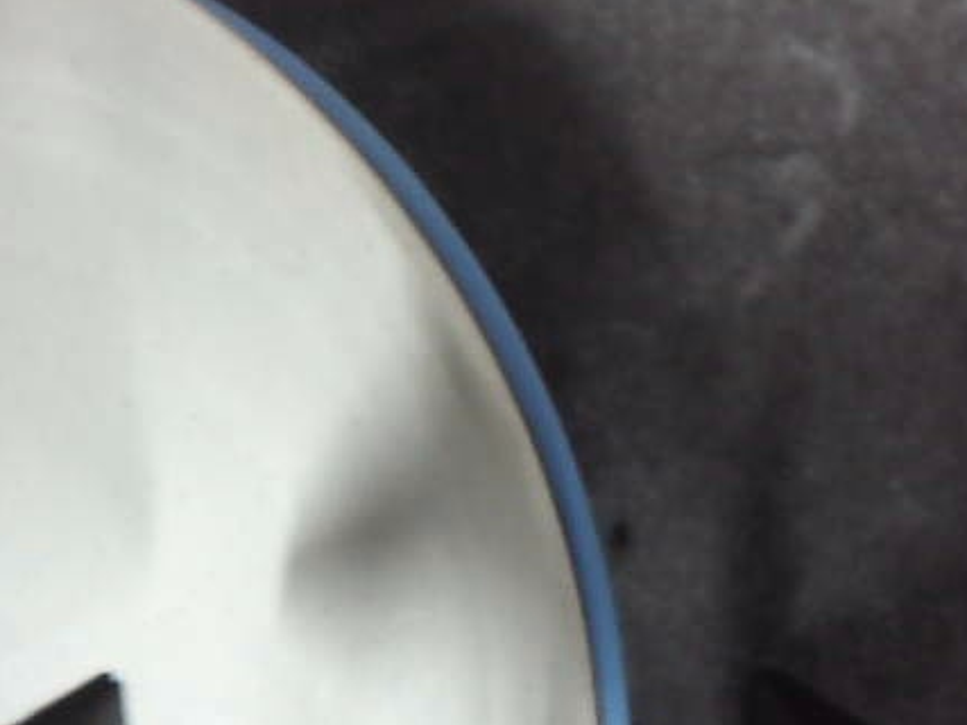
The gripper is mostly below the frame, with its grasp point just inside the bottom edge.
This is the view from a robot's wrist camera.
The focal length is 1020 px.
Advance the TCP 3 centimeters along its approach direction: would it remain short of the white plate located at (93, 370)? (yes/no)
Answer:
yes
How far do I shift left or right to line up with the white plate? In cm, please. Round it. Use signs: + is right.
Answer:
-5
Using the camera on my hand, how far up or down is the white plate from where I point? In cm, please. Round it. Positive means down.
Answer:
-3
